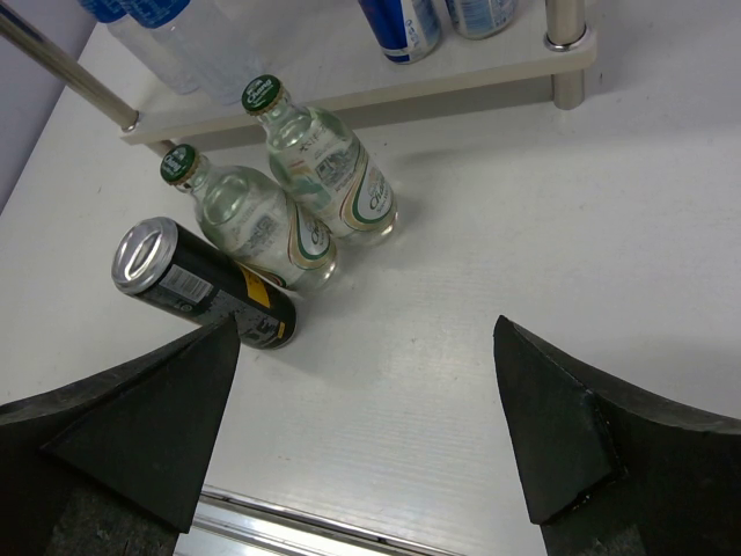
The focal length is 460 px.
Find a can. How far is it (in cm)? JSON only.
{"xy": [166, 266], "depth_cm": 28.0}
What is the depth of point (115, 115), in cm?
49.3
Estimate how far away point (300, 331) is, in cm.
39.6
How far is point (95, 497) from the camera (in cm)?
7.7
